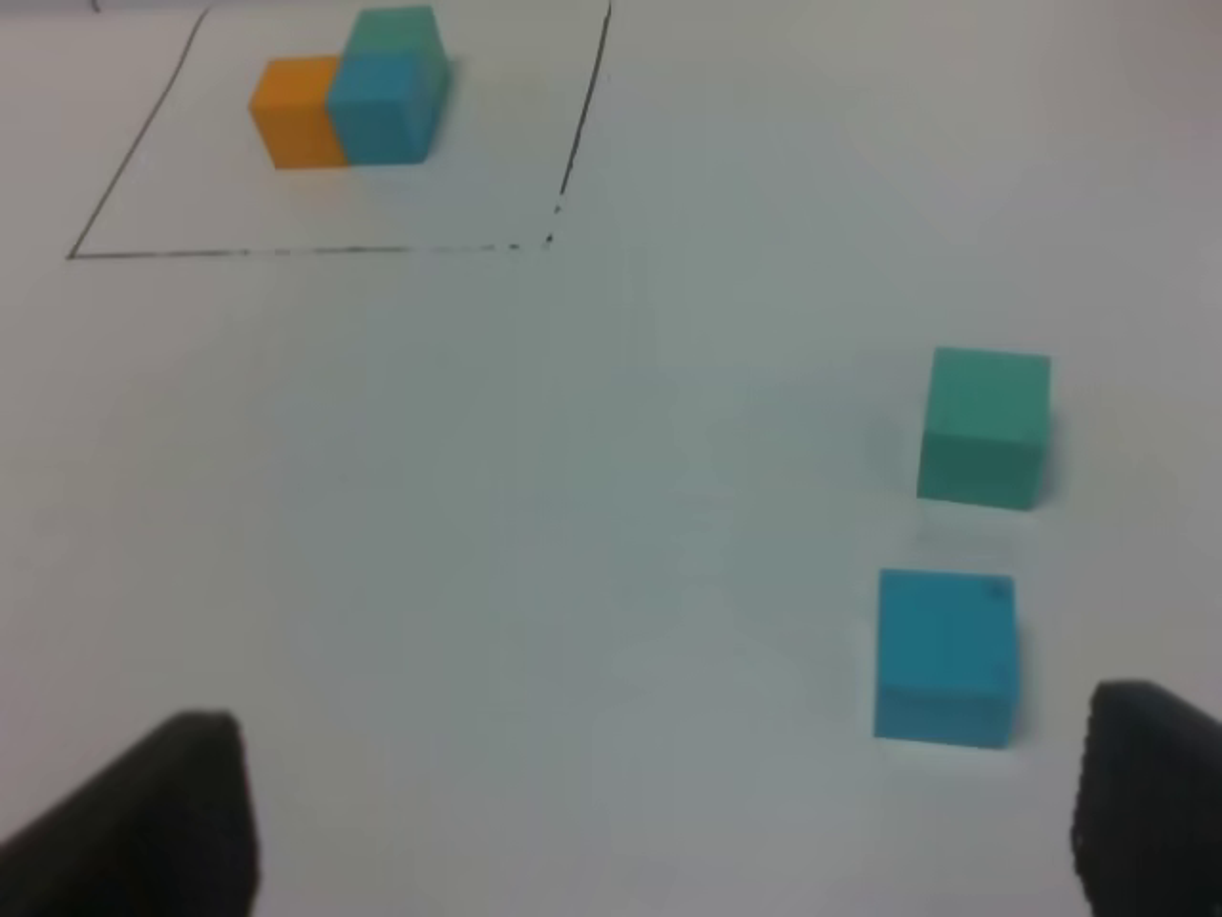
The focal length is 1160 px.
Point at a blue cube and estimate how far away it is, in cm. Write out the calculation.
Pixel: (948, 625)
Edges: (945, 741), (951, 573)
Size in the image = sqrt((951 - 945)**2 + (741 - 573)**2) = 168 px
Real size ~ 5.2 cm
Depth = focal length * real size / size in the image = 1160 * 5.2 / 168 = 35.9 cm
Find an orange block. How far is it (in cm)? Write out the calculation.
Pixel: (291, 96)
Edges: (293, 60), (301, 167)
Size in the image = sqrt((301 - 293)**2 + (167 - 60)**2) = 107 px
Real size ~ 5.1 cm
Depth = focal length * real size / size in the image = 1160 * 5.1 / 107 = 55.3 cm
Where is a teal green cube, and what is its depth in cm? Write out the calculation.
Pixel: (990, 396)
Edges: (978, 503), (996, 353)
Size in the image = sqrt((996 - 978)**2 + (503 - 353)**2) = 151 px
Real size ~ 5.3 cm
Depth = focal length * real size / size in the image = 1160 * 5.3 / 151 = 40.7 cm
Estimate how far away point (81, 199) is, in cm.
60.2
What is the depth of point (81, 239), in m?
0.581
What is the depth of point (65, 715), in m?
0.411
